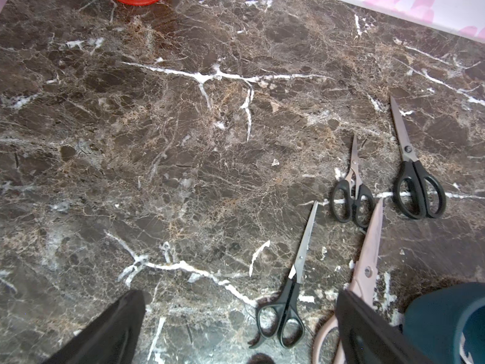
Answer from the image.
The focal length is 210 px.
Operator: can u tell if the all-black scissors located at [351, 203] is left or right of gripper
Robot: Right
Operator: How far is the top black-handled scissors located at [415, 174] laterally from where the fingertips are? Measure in centimetres.
Robot: 23.3 cm to the right
Operator: With 41 cm more along my pointing direction, would I still be short of the top black-handled scissors located at [415, 174]?
Robot: No
Operator: Determine if the end effector, advanced 30 cm along its pointing direction, would still be short of the all-black scissors located at [351, 203].
Robot: No
